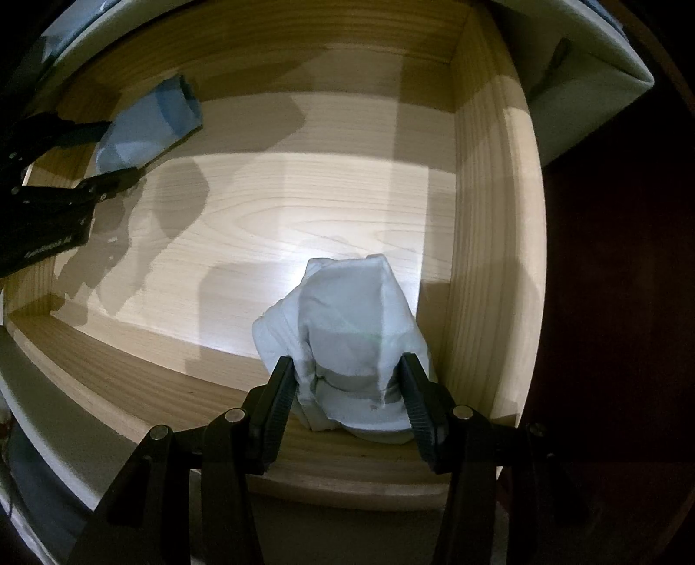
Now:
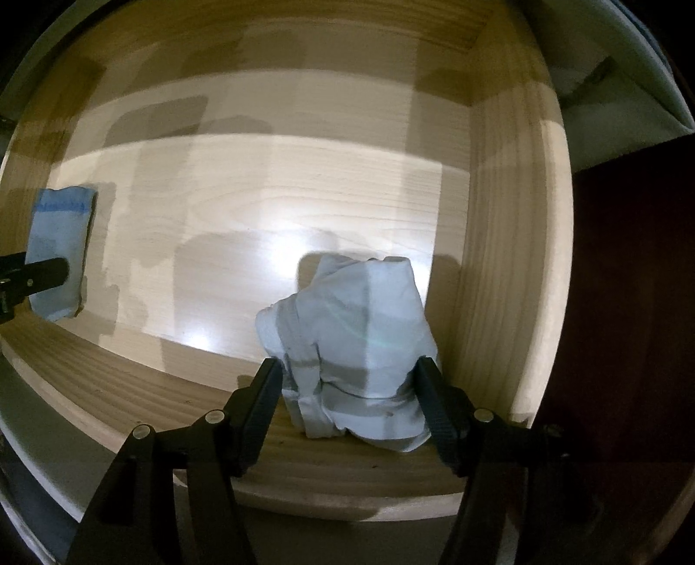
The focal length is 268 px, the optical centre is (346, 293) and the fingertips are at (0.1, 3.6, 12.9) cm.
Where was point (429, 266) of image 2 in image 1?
[420, 265]
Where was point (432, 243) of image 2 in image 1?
[422, 243]
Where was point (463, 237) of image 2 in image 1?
[452, 236]
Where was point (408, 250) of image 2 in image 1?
[398, 251]
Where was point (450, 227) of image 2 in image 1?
[439, 226]
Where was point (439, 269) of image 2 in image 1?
[430, 268]
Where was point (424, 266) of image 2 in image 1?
[415, 265]
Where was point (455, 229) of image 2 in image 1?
[444, 228]
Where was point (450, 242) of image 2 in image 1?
[440, 241]
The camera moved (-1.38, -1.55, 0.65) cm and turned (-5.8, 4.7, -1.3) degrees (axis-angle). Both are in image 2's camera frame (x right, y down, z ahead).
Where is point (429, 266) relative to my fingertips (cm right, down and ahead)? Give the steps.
Same point in image 1: (420, 265)
Lens distortion: small
Corrected for the turn = (420, 265) rotated by (5.8, -4.7, 1.3) degrees = (399, 239)
Disparity in x = 399 − 429 = -30 px
Pixels from centre = 399 − 346 = 53 px
Depth = (focal length × move right − pixels from centre × move ahead) ÷ disparity = (268 × (-1.38) − 53 × 0.65) ÷ (-30) = (-369.84 − 34.45) ÷ (-30) = -404.29 ÷ (-30) = 13.5 cm
Right of the camera ≈ 4.4 cm
Down from the camera ≈ -1.4 cm
Offset = (right, down, depth) − fingertips = (4.4, -1.4, 13.5) − (0.1, 3.6, 12.9) = (4.3, -5.0, 0.6) cm
If I closed now, would that point be between the fingertips? no
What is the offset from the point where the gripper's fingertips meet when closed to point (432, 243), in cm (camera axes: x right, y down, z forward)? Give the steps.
Same point in image 1: (422, 243)
Lens distortion: small
Corrected for the turn = (422, 243) rotated by (5.8, -4.7, 1.3) degrees = (402, 217)
Disparity in x = 402 − 432 = -30 px
Pixels from centre = 402 − 346 = 56 px
Depth = (focal length × move right − pixels from centre × move ahead) ÷ disparity = (268 × (-1.38) − 56 × 0.65) ÷ (-30) = (-369.84 − 36.4) ÷ (-30) = -406.24 ÷ (-30) = 13.5 cm
Right of the camera ≈ 4.6 cm
Down from the camera ≈ -2.6 cm
Offset = (right, down, depth) − fingertips = (4.6, -2.6, 13.5) − (0.1, 3.6, 12.9) = (4.5, -6.2, 0.6) cm
If I closed now, would that point be between the fingertips? no
